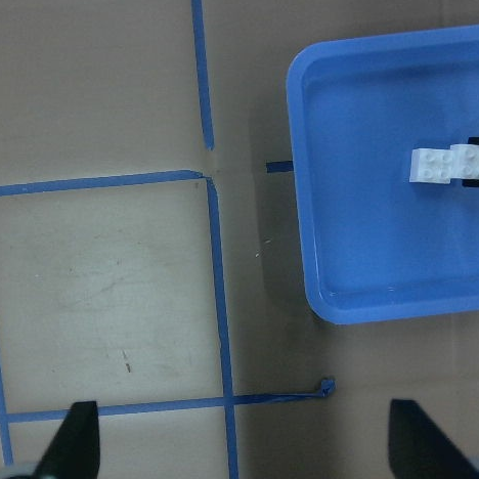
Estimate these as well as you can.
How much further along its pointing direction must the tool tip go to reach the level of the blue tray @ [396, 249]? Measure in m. 0.327 m
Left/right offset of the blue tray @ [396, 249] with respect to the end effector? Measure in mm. 175 mm to the right
